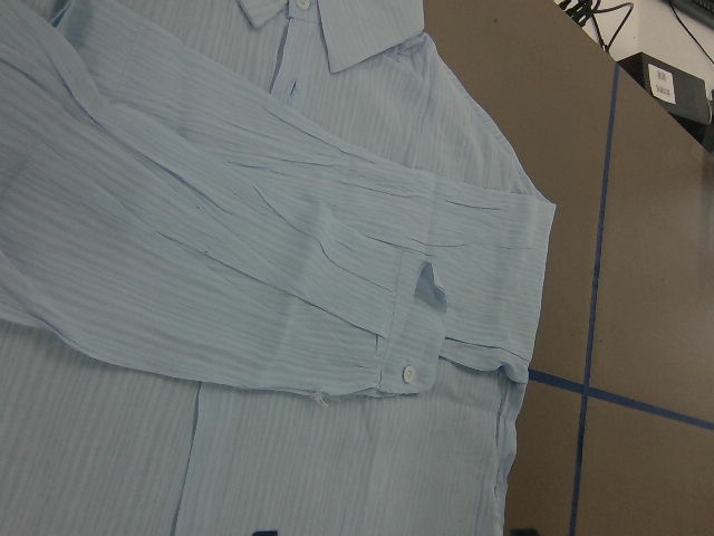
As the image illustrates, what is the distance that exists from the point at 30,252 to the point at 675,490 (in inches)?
29.13

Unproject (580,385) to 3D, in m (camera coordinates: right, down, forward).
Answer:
(0.233, 0.120, 0.542)

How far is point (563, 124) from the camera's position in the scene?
56.2cm

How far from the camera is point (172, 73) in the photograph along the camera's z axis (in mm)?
312

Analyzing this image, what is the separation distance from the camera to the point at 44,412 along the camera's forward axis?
0.26 m

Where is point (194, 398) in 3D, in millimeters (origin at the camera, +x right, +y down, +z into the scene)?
(-96, 75, 306)

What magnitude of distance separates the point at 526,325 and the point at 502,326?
2.9 cm

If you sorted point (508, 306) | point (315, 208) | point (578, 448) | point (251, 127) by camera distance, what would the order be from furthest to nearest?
point (578, 448), point (508, 306), point (315, 208), point (251, 127)

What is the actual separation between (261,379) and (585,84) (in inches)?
19.77

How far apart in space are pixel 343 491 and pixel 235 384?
0.370ft

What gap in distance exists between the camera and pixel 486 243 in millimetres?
467

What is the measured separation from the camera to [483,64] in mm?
489

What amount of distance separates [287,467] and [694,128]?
0.91m

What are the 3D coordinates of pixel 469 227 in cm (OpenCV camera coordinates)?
(9.8, -3.9, 45.6)

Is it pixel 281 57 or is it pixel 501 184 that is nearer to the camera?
pixel 281 57

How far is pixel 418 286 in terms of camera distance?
0.41 meters

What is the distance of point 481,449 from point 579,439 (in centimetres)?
15.4

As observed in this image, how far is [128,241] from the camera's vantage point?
290mm

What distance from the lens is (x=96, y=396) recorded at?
0.28m

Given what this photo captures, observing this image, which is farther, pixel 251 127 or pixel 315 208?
pixel 315 208

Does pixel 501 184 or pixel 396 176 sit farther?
pixel 501 184

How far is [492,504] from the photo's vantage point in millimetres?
444

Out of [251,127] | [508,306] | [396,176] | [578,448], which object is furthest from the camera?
[578,448]
